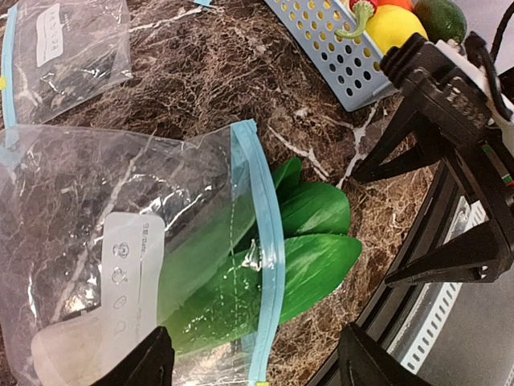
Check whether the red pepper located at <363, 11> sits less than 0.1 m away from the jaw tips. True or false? False
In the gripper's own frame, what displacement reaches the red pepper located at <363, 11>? Right 0.088 m, then up 0.150 m, then forward 0.157 m
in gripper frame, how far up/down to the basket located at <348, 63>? Up 0.106 m
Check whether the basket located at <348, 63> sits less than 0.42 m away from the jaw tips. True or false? True
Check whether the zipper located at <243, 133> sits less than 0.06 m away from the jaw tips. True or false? False
